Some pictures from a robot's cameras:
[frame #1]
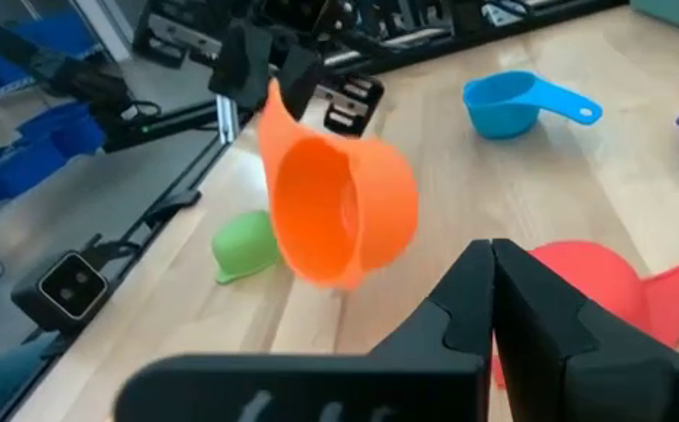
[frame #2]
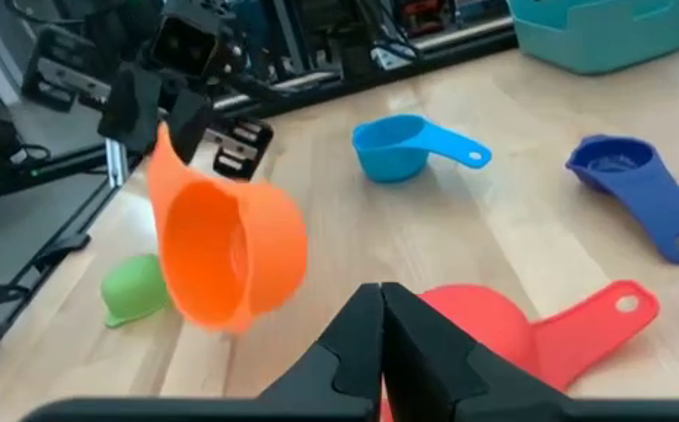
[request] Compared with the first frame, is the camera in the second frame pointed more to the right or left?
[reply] Right
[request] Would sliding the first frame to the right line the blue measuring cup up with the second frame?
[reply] No
